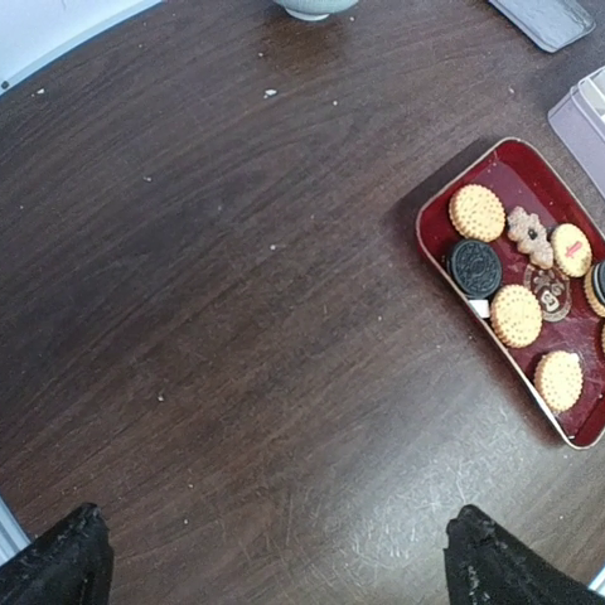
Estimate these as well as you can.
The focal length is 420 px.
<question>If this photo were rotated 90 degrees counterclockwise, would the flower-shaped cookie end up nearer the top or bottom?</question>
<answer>Top.</answer>
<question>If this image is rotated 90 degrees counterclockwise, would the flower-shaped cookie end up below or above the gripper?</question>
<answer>Above.</answer>
